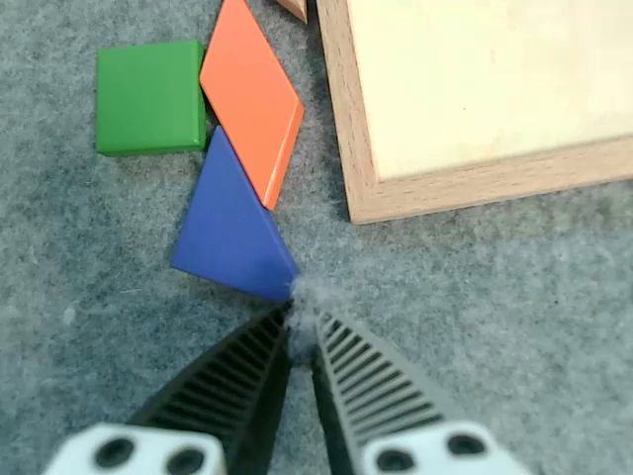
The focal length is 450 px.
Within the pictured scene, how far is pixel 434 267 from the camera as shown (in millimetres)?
132

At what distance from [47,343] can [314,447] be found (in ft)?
0.318

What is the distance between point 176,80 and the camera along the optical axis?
0.144 meters

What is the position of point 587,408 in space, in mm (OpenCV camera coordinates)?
(74, 46, 121)

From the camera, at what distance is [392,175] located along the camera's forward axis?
13.6cm

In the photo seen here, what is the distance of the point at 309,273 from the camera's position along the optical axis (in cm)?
13.9

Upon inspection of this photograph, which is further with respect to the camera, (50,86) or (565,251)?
(50,86)

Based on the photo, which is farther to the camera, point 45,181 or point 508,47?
point 45,181

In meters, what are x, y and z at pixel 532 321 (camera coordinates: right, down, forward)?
(0.061, 0.023, 0.126)

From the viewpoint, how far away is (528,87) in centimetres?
13.1

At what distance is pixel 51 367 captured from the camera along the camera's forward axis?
15.2 centimetres

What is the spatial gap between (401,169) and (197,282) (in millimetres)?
74

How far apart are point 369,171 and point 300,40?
0.174ft

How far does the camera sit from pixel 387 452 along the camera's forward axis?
7.4cm

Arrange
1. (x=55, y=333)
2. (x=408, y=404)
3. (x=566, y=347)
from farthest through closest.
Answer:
(x=55, y=333) → (x=566, y=347) → (x=408, y=404)

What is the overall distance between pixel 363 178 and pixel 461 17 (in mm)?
57

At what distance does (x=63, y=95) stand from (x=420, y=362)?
0.502ft

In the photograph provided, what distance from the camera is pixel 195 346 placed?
5.67 inches

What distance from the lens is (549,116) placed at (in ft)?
0.427

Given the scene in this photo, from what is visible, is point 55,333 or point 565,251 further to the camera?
point 55,333

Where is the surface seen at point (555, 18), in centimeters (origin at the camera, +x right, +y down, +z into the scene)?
(7.0, -6.4, 13.1)

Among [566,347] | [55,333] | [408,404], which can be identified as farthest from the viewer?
[55,333]

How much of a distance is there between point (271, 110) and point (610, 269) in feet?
0.352
